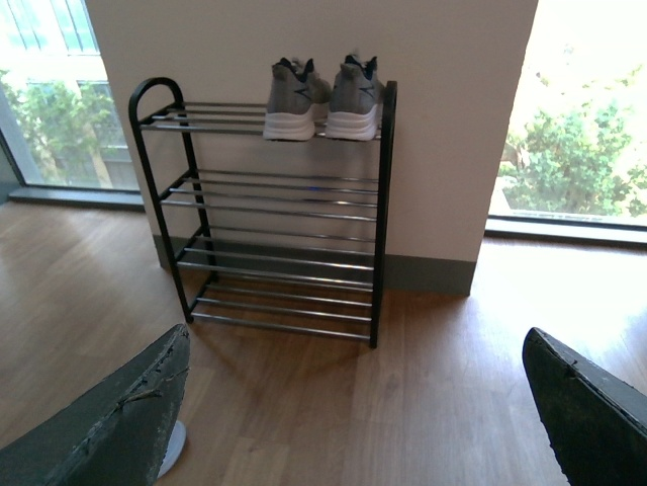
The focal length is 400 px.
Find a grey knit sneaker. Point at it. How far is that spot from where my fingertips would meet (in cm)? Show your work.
Where the fingertips would meet: pixel (355, 338), depth ≈ 10.0 cm
Grey knit sneaker: pixel (358, 91), depth ≈ 62.0 cm
Ahead = object depth − fingertip depth = 62.0 − 10.0 = 52.0 cm
Right of the fingertips ≈ 4.6 cm
Down from the fingertips ≈ -26.3 cm
Straight-line distance = √(ahead² + right² + down²) = √(52.0² + 4.6² + (-26.3)²) = 58.5 cm
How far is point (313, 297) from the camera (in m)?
1.048
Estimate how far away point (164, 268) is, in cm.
119.8
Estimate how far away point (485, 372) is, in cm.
87.2
